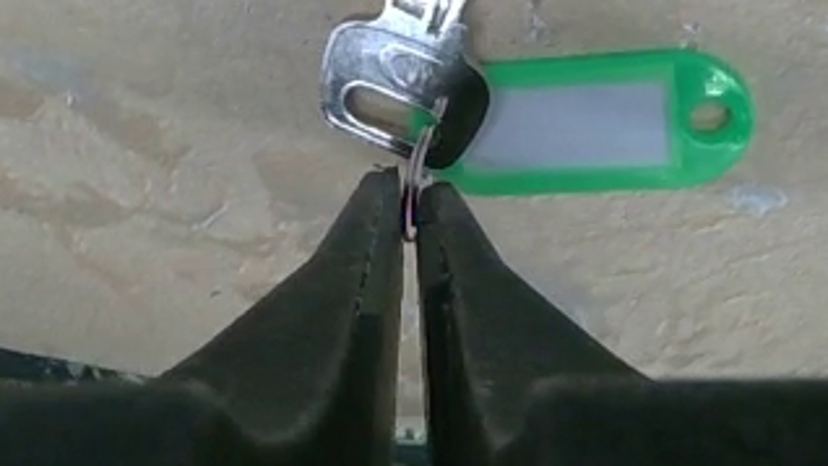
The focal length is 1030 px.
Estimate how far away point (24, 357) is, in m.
0.204
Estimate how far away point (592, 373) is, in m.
0.078
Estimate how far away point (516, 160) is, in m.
0.153
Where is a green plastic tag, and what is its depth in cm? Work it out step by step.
Position in the image: (623, 118)
Opposite edges: (483, 127), (751, 115)
Apparent size = √((751 − 483)² + (127 − 115)²) = 268 px
Physical size ≈ 3.8 cm
Depth = focal length × physical size ÷ apparent size = 1030 × 3.8 ÷ 268 = 14.6 cm
